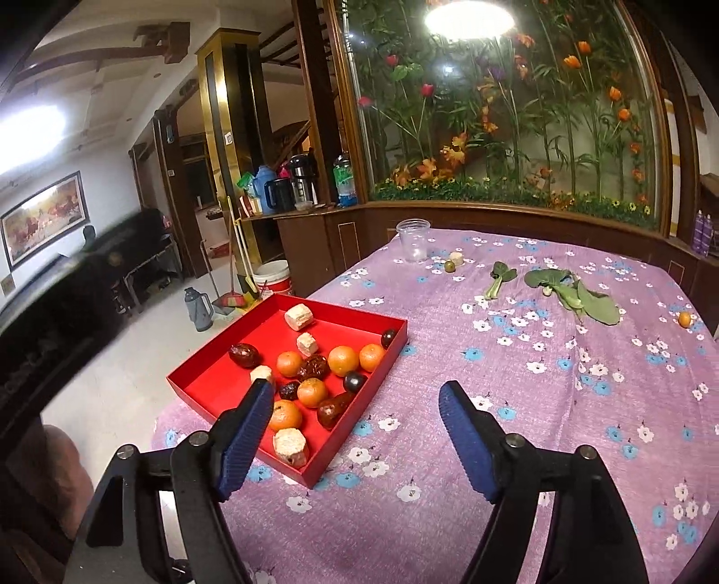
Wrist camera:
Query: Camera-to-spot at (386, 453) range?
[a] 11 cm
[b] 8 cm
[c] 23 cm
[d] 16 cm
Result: c
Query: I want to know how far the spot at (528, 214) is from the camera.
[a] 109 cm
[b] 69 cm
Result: a
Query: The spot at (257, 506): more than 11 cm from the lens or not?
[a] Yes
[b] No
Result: a
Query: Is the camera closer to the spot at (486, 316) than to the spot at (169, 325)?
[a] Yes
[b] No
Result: a
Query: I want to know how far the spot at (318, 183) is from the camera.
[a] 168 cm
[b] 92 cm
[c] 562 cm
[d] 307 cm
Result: a
